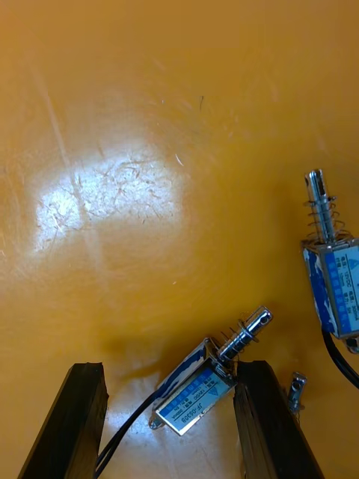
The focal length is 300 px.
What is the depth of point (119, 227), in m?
0.108
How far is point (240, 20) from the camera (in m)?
0.095
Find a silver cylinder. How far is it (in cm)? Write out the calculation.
Location: (247, 331)
Edge pixels: (225, 361), (267, 309)
Apparent span = √((267 - 225)² + (361 - 309)²) = 67 px
Actual span ≈ 2.4 cm
Depth = focal length · actual span / apparent span = 300 · 2.4 / 67 = 10.7 cm
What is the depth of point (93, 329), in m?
0.115
